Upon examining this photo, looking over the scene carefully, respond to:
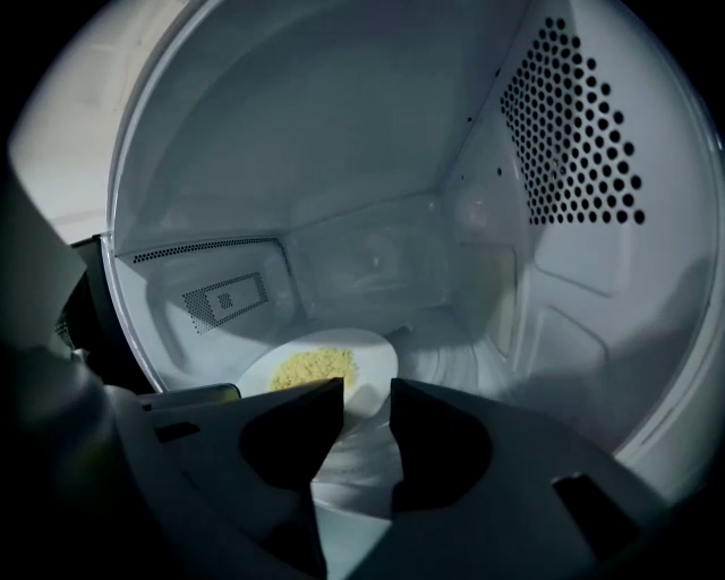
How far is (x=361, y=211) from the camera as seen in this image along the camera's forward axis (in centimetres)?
26.1

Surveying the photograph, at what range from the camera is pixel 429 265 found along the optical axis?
26.3cm

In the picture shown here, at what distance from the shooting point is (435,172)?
0.486ft

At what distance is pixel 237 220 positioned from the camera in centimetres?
16.3

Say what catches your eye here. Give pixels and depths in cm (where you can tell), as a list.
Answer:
- glass turntable [460,364]
- food [313,368]: 15.2 cm

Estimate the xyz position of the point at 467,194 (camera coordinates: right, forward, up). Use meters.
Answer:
(0.080, 0.111, 0.076)

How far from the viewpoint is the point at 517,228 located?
61 millimetres

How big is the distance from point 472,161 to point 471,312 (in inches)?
5.08

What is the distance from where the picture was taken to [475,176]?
0.292 ft

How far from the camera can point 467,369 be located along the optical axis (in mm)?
122

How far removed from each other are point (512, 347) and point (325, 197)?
22.5cm

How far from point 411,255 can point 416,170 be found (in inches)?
5.48

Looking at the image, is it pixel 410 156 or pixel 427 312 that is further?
pixel 427 312

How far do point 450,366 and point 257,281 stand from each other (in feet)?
1.002

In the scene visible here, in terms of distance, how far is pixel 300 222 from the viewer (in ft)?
0.846

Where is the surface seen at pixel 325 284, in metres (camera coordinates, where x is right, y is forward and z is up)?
(-0.076, 0.327, 0.014)

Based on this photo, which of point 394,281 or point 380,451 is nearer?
point 380,451

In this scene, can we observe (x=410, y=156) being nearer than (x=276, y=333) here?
Yes
